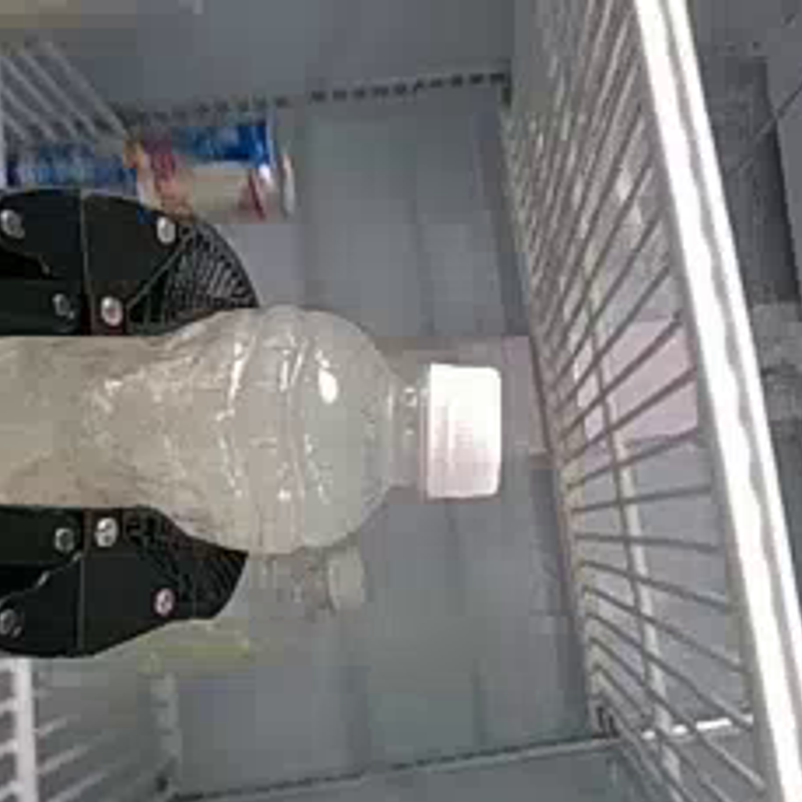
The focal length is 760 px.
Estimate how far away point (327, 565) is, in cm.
36.5
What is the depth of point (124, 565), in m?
0.139
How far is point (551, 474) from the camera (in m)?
0.543
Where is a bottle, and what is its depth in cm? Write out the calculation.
Location: (246, 425)
Edge pixels: (183, 330), (183, 527)
Size in pixels = 527 - 330 = 197 px
Physical size ≈ 3.8 cm
Distance from the camera = focal length × physical size / size in pixels = 760 × 3.8 / 197 = 14.7 cm
